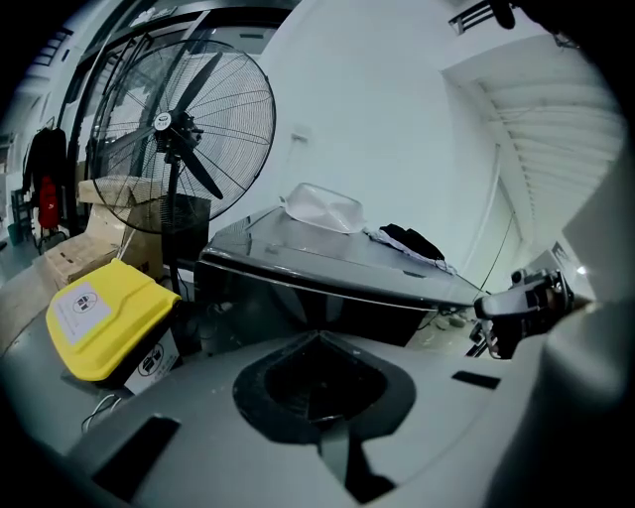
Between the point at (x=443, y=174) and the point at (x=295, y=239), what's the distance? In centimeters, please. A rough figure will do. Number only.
133
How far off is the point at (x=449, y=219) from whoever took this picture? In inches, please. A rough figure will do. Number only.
40
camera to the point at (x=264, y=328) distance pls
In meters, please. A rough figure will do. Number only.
0.11
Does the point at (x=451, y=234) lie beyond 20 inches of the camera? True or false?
true
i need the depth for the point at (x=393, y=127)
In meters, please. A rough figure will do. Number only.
0.69
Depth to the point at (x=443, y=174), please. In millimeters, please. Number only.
852
